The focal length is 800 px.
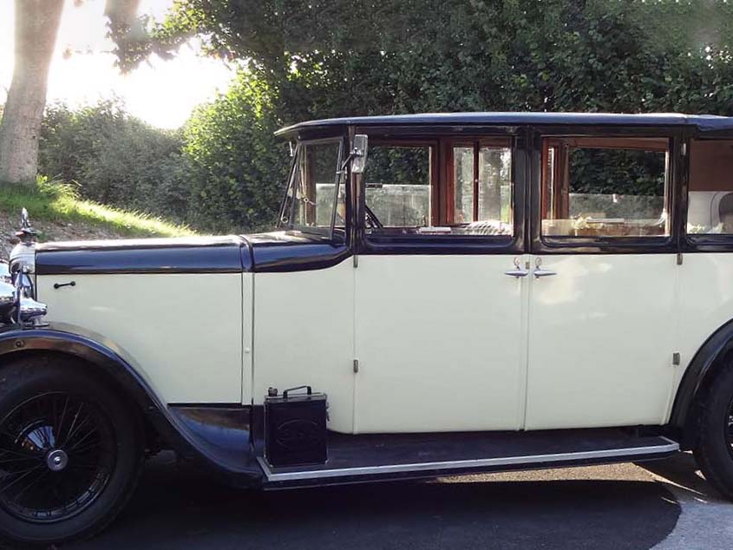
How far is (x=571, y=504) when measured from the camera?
416 cm

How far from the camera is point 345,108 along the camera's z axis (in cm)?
976

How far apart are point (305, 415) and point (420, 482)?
1.15 metres

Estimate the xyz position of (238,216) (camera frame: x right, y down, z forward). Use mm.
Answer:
(-1736, -800, 10984)

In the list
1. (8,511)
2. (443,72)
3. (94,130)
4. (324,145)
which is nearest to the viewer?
(8,511)

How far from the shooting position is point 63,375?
3587 millimetres

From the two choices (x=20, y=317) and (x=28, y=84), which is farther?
(x=28, y=84)

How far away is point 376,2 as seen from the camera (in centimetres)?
946

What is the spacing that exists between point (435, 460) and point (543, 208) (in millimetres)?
1390

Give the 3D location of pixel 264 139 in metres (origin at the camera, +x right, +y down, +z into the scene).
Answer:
(-1.31, -1.75, 10.35)

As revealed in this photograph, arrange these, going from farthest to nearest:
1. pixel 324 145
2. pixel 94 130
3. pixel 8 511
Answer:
pixel 94 130, pixel 324 145, pixel 8 511

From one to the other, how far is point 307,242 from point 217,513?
144cm

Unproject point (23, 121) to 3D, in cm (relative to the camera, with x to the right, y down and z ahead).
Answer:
(-399, -179, 953)

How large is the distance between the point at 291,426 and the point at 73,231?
578cm

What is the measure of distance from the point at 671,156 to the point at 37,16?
7920mm

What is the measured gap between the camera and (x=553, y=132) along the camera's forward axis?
4026mm

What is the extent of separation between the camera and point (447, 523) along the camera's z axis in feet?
12.7

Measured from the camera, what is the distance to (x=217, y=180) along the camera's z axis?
1096 centimetres

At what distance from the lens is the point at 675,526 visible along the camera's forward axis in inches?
149

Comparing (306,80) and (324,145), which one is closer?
(324,145)

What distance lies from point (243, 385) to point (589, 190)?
8.36 ft

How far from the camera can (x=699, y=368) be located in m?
4.04

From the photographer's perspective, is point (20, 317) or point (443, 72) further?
point (443, 72)
